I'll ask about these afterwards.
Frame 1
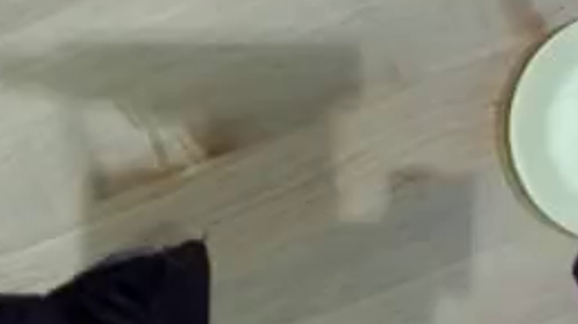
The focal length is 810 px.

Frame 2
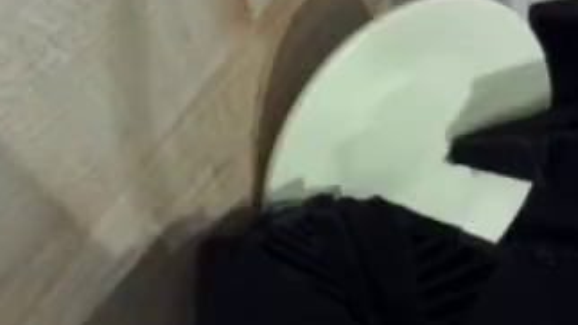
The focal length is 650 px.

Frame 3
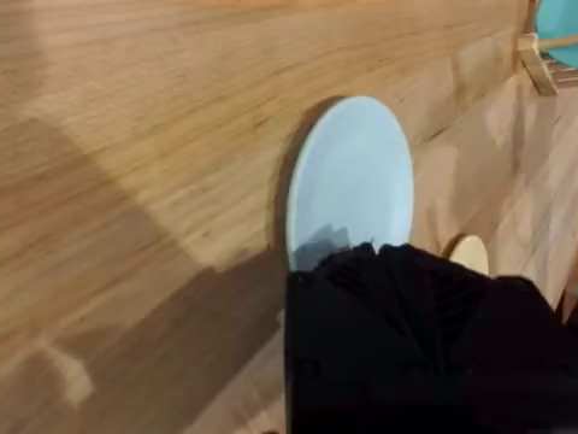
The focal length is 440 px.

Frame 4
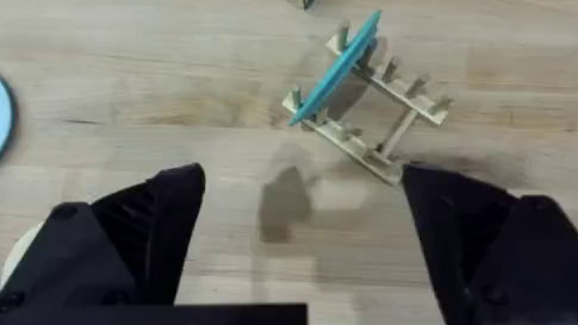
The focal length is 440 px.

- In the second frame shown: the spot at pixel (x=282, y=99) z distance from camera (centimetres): 18.6
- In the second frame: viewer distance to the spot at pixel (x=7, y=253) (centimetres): 11.4
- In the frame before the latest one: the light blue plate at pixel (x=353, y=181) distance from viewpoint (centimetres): 22.1
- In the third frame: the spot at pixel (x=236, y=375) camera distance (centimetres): 17.7
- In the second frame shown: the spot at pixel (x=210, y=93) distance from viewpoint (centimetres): 16.6
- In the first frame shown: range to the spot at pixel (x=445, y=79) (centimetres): 41.5
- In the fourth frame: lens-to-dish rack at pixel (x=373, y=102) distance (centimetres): 40.5
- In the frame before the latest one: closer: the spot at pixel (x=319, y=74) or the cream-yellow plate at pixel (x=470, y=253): spot at pixel (x=319, y=74)
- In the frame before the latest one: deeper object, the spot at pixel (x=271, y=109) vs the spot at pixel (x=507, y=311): spot at pixel (x=271, y=109)
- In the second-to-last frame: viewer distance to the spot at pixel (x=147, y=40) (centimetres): 13.4
